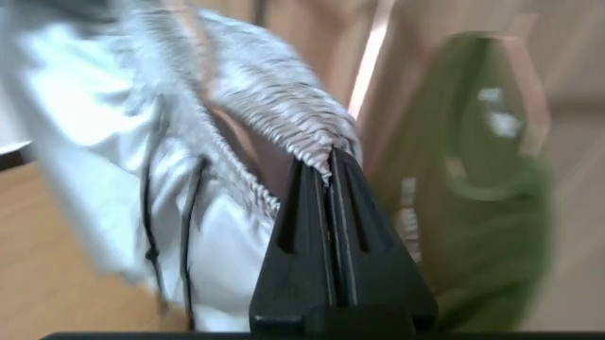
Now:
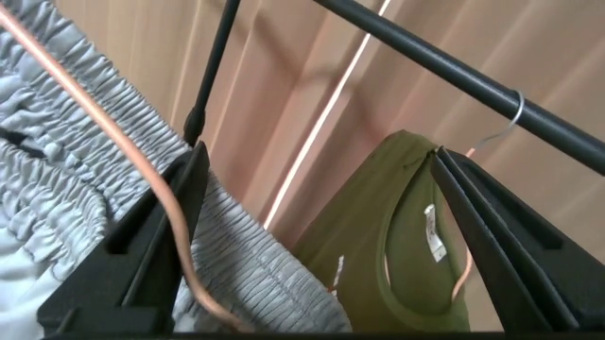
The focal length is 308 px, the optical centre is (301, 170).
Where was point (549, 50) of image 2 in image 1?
out of view
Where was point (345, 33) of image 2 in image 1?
out of view
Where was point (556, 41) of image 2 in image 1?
out of view
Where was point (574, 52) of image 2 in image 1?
out of view
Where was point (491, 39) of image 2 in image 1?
out of view
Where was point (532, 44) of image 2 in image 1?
out of view
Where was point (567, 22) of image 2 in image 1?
out of view
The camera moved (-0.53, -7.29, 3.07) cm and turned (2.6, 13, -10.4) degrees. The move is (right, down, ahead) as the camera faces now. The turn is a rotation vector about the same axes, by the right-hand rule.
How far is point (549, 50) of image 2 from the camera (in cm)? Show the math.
Match in image 1: out of view, so can't triangulate
Estimated depth ~ 31.7 cm
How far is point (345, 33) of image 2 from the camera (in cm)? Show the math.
Match in image 1: out of view, so can't triangulate
Estimated depth ~ 43.1 cm
